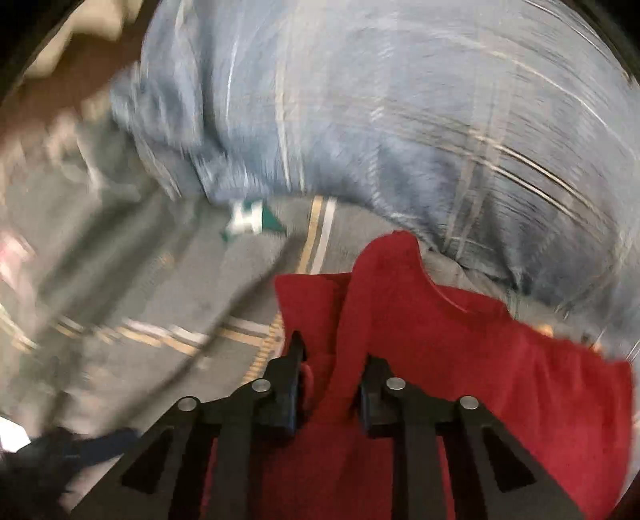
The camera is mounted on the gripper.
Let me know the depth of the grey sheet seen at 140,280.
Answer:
around 179 mm
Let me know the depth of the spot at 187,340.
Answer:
around 139 mm
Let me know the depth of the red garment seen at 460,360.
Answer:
around 114 mm
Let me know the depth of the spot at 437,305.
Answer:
around 130 mm
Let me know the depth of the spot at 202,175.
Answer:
around 238 mm
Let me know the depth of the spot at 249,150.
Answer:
around 218 mm
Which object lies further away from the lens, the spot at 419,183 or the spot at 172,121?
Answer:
the spot at 172,121
